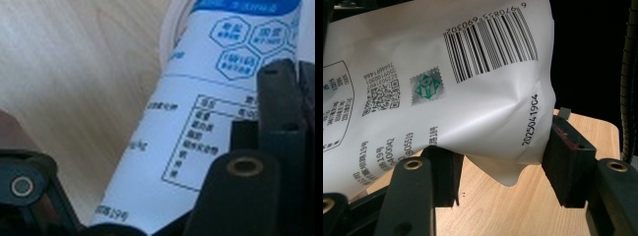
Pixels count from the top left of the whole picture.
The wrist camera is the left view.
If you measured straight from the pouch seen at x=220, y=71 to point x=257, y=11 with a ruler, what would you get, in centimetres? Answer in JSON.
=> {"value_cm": 2.8}
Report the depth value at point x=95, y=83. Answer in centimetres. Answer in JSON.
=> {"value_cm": 27.4}
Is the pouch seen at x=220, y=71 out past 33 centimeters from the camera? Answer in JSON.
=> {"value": false}
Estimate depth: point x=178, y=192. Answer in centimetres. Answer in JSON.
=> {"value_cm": 10.6}
